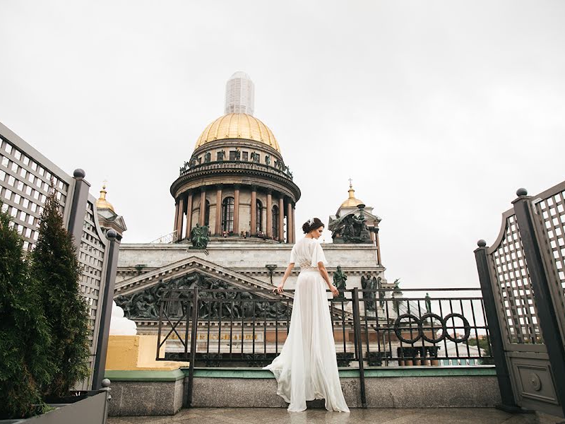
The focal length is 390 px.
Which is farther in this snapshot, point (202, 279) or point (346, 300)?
point (202, 279)

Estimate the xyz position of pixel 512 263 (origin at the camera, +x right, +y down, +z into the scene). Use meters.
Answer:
(2.97, 0.67, 5.21)

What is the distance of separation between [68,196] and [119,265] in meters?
28.4

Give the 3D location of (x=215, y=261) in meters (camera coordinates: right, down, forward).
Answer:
(-5.21, 3.87, 30.52)

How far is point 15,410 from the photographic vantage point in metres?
2.43

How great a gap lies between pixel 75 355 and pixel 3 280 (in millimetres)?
926

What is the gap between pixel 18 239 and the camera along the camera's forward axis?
2.64 metres

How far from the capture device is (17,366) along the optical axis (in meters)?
2.43

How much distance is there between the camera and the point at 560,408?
431cm

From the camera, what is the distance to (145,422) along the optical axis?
456 cm

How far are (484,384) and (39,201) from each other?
5.88 m

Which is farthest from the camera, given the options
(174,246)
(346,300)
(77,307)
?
(174,246)

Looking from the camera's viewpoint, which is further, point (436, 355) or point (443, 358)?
point (436, 355)

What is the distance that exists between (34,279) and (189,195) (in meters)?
41.3

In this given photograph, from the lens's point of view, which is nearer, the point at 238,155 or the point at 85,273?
the point at 85,273

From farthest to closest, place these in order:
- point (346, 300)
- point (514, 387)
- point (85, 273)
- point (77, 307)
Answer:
point (346, 300) > point (514, 387) > point (85, 273) > point (77, 307)

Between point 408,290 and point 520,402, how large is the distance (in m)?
1.98

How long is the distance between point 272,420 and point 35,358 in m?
2.81

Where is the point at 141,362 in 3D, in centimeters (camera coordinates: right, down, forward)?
(-232, 246, 640)

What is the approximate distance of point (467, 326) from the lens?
237 inches

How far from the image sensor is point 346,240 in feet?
110

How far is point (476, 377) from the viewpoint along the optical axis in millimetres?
5564

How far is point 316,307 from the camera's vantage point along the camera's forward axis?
5.17m
